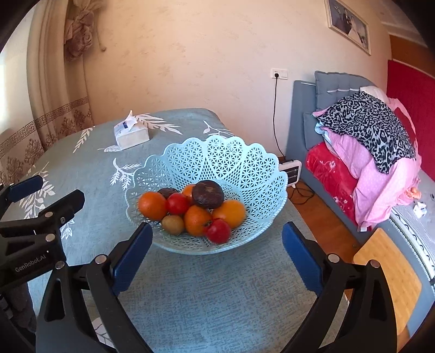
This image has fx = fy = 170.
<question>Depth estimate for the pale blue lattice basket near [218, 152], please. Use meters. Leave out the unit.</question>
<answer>0.297</answer>
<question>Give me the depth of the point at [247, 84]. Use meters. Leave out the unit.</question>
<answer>1.158</answer>
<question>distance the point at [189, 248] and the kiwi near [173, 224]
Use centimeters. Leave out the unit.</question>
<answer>4.0</answer>
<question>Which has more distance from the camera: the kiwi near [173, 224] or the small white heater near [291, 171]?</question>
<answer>small white heater</answer>
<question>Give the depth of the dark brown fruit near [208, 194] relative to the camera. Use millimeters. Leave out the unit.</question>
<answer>191</answer>
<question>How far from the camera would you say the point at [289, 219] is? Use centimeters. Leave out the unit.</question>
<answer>21.6</answer>
